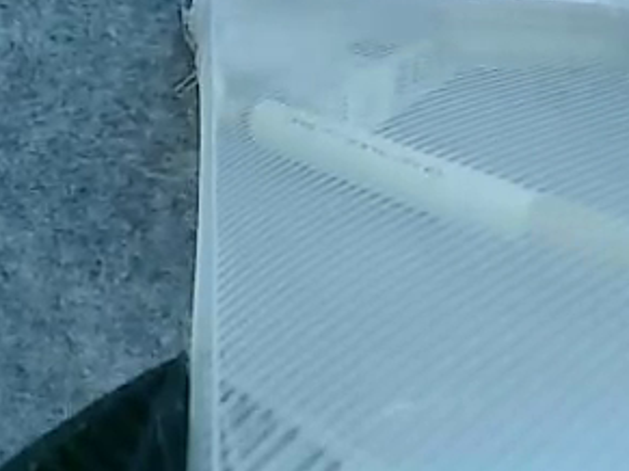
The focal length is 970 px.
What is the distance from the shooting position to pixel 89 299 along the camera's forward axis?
0.894 feet

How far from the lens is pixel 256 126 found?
0.745 ft

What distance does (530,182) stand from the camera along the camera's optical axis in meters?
0.21

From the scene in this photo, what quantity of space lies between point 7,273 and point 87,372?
3.6 centimetres

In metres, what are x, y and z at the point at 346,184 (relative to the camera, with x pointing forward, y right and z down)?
(0.214, 0.007, -0.011)

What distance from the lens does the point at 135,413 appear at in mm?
128

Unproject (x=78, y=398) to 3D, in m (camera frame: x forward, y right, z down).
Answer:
(0.273, -0.067, 0.046)

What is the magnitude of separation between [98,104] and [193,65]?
29 millimetres

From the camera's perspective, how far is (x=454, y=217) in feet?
0.68

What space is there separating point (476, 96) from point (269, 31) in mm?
53

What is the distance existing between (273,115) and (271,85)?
0.037 feet

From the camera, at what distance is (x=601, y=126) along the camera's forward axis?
230mm

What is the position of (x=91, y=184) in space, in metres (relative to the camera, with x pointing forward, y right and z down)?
(0.270, -0.062, -0.014)

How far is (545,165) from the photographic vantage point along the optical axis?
0.22 meters

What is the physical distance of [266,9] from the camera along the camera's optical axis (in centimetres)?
24.7

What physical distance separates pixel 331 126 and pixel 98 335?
9.6 centimetres

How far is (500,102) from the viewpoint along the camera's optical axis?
23.5 centimetres

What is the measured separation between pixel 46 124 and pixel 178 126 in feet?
0.12
